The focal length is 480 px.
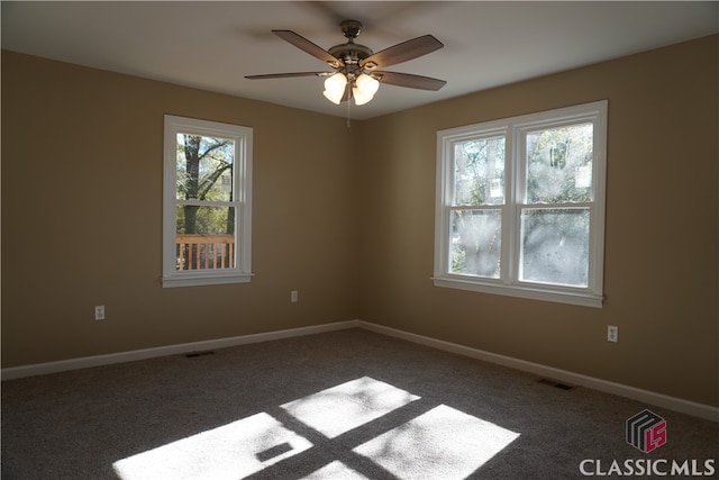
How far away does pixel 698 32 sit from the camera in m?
3.02

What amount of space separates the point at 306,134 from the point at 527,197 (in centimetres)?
246

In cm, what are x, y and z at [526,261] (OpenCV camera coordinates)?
(144, 18, 412)

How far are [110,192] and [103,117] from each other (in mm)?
626

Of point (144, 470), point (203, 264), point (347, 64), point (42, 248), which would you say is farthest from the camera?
point (203, 264)

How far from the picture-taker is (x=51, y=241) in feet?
12.4

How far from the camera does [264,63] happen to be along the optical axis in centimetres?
372

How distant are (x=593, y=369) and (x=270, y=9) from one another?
3391 mm

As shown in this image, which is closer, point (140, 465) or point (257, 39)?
point (140, 465)

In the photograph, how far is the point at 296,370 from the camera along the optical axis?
3979 mm

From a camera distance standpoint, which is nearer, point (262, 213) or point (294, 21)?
point (294, 21)

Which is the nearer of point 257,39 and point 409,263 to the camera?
point 257,39

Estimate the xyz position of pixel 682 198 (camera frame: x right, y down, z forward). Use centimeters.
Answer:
(215, -28, 318)

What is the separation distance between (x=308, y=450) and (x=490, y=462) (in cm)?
96

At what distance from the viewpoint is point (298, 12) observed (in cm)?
283

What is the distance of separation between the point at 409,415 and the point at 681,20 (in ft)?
9.63

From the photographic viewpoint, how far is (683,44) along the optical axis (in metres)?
3.17

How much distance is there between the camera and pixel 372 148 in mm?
5531

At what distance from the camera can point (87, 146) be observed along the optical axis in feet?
12.8

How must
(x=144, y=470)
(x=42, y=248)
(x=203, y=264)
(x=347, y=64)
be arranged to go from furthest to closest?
(x=203, y=264)
(x=42, y=248)
(x=347, y=64)
(x=144, y=470)

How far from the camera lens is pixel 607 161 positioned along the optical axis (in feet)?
11.7

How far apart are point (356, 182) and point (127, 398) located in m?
3.39

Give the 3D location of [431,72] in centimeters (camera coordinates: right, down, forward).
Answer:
(59, -136, 389)
